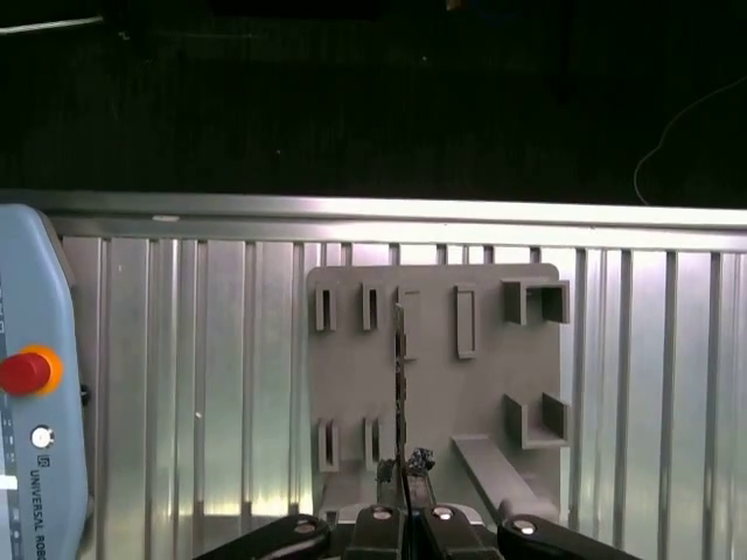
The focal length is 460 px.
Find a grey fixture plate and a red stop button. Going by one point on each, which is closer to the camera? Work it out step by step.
Grey fixture plate: pixel (479, 396), depth ~ 37.8 cm
Red stop button: pixel (27, 370), depth ~ 31.5 cm
Depths: 31.5 < 37.8
Closer to the camera: red stop button
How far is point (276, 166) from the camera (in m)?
1.135
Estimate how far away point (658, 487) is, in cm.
39.3
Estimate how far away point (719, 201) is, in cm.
118.5
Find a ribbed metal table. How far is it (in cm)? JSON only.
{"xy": [210, 384], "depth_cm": 38.0}
